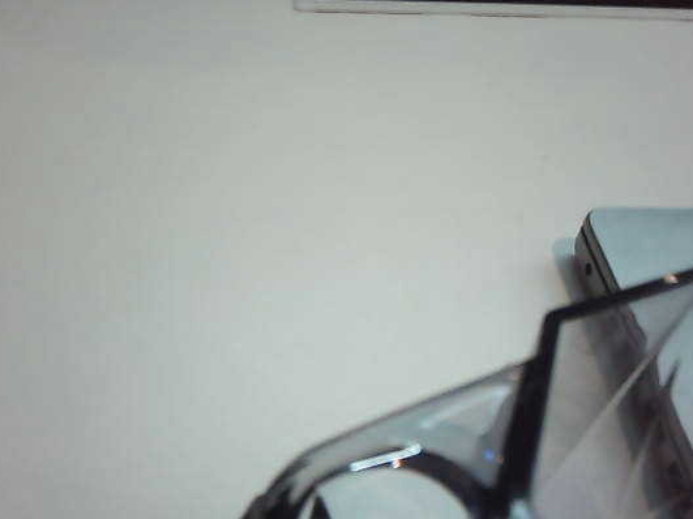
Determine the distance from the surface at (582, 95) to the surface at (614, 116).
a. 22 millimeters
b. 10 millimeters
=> a.
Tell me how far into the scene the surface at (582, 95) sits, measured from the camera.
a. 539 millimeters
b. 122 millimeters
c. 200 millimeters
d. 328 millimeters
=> d.
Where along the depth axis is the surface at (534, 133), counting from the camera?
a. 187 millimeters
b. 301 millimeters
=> b.
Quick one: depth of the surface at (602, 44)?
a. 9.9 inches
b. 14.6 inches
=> b.
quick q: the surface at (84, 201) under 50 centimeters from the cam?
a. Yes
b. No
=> a.
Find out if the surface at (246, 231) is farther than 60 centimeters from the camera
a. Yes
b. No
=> b.
